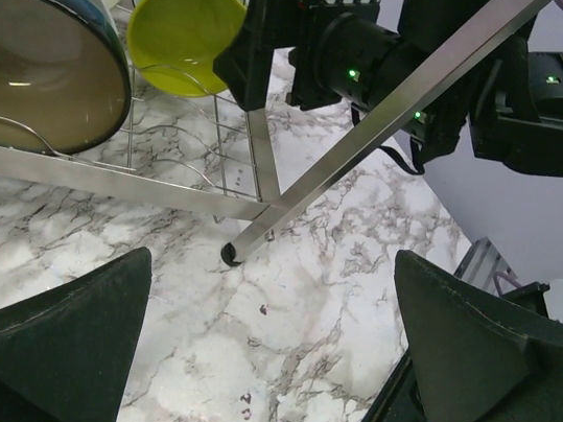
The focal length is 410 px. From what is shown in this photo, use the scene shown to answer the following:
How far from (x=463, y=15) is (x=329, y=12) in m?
0.101

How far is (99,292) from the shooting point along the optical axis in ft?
0.360

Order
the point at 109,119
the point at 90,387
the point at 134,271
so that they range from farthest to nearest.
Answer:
the point at 109,119
the point at 134,271
the point at 90,387

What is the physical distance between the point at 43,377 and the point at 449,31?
0.243m

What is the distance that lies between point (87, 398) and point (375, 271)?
439 mm

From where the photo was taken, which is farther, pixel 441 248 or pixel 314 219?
pixel 441 248

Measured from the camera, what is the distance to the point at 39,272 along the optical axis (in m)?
0.287

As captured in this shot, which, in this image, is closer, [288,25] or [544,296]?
[288,25]

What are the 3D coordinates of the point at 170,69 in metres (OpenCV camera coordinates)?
(-0.108, -0.138, 0.398)

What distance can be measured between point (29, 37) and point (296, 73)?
18.0cm

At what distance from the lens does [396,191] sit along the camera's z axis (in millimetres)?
637

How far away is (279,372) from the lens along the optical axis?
360 mm

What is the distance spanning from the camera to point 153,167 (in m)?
0.386

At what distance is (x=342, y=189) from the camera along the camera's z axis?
21.67 inches

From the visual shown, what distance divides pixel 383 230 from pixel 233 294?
0.271 metres

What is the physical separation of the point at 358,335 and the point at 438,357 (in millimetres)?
347

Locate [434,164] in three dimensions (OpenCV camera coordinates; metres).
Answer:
(0.274, -0.083, 0.728)

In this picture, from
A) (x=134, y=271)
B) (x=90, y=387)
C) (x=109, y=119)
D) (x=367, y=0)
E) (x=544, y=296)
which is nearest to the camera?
(x=90, y=387)

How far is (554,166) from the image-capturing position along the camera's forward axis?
0.244 meters

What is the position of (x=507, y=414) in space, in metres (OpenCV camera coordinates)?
(0.041, 0.037, 0.072)

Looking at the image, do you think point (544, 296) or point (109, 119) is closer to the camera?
point (109, 119)

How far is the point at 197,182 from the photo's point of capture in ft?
1.346

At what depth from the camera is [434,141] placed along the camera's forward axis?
0.273m
